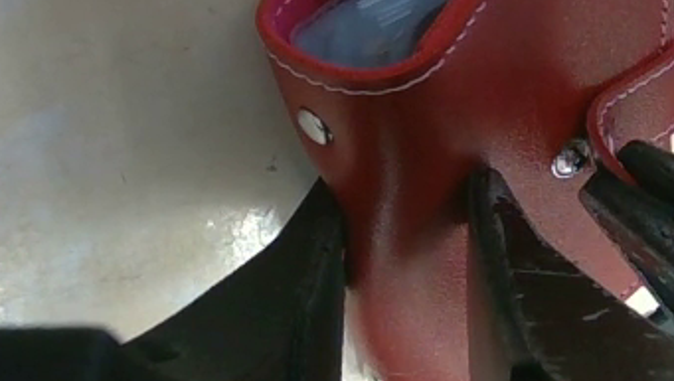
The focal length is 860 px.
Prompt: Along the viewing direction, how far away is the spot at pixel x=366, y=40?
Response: ~4.7 inches

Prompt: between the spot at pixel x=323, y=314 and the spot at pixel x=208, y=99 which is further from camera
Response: The spot at pixel x=208, y=99

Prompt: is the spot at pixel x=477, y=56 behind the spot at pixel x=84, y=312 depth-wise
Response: No

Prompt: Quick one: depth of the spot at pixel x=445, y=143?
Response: ~5.1 inches

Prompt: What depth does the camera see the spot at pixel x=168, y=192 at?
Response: ~5.3 inches

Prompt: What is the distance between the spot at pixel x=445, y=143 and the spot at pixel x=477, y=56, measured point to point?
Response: ~0.6 inches

